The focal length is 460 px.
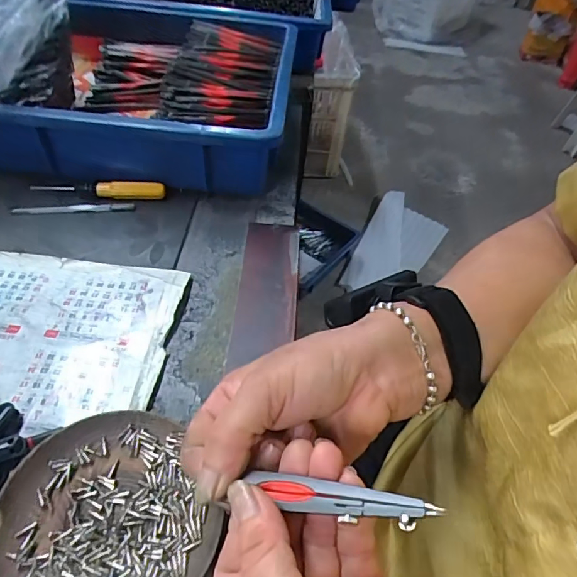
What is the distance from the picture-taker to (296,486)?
0.198m

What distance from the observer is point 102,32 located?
614 millimetres

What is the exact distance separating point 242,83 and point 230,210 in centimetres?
14.6

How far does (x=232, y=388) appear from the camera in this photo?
0.245 metres

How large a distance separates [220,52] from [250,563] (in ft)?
1.695

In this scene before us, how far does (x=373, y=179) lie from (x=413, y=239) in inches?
13.71

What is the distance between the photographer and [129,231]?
1.394 feet

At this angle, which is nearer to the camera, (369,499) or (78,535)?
(369,499)

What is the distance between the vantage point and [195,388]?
318 millimetres

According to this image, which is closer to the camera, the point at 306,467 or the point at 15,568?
the point at 306,467

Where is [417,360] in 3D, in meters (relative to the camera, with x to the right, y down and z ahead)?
(0.069, 0.039, 0.248)

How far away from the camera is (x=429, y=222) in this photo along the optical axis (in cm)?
148.5

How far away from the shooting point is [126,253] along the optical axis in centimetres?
40.4

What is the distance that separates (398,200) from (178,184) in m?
1.204

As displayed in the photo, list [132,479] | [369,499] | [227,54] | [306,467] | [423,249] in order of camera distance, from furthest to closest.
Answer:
[423,249]
[227,54]
[132,479]
[306,467]
[369,499]

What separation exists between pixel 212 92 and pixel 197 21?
0.684 feet

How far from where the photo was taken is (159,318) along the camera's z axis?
1.150 feet

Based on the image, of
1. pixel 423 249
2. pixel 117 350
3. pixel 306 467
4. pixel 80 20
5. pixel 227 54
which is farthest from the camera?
pixel 423 249

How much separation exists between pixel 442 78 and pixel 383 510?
254.5cm

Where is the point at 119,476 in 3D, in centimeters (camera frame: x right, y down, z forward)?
(-9.9, 11.0, 26.9)

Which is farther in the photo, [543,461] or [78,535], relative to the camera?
[78,535]

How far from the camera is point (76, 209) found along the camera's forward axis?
43.6 centimetres

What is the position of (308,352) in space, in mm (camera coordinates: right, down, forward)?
(10, 32, 226)
